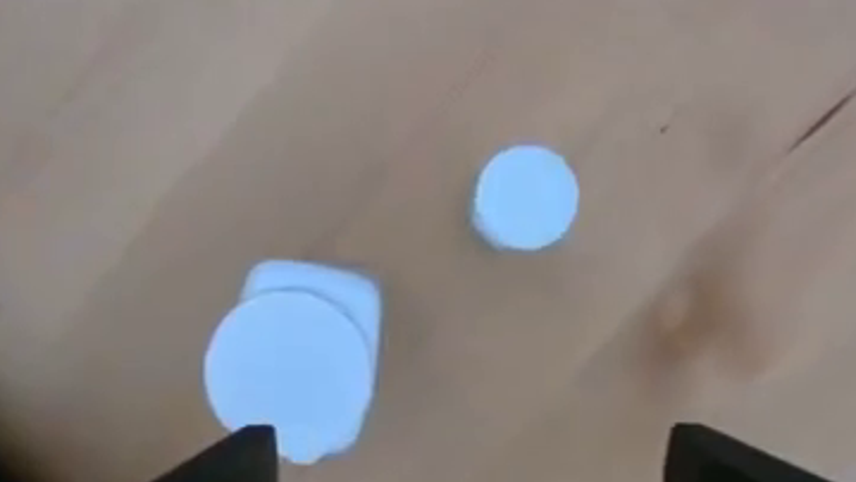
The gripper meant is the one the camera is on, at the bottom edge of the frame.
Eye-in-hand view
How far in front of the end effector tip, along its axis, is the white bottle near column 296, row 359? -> 0.070 m
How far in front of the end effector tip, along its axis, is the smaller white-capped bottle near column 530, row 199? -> 0.100 m
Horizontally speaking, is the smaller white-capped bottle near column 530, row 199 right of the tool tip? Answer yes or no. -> Yes
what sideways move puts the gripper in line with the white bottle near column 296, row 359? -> 0.033 m left
